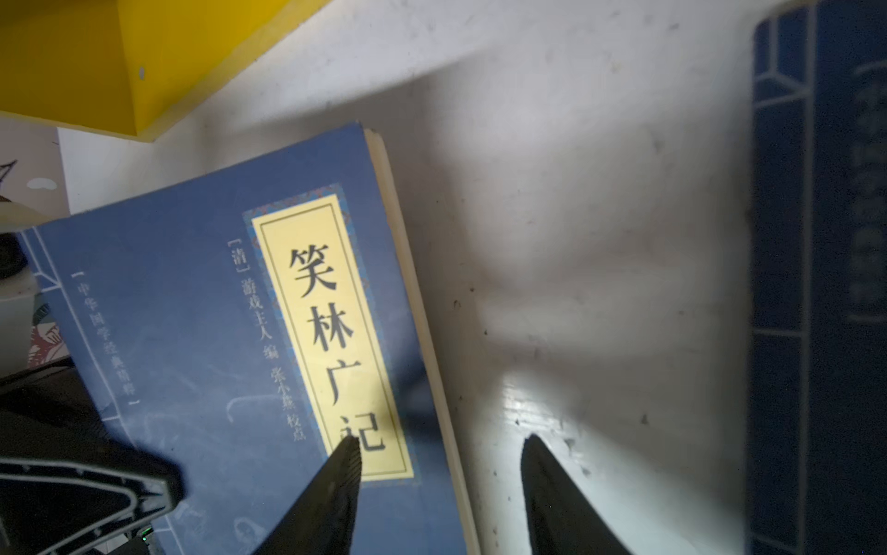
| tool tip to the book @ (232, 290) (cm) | 8 |
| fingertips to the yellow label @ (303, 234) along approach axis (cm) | 3 |
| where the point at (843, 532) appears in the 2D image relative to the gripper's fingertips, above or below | below |
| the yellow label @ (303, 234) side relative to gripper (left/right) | left |
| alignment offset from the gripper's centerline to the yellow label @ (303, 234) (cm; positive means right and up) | [-4, 5] |
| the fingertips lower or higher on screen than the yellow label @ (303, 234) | lower |
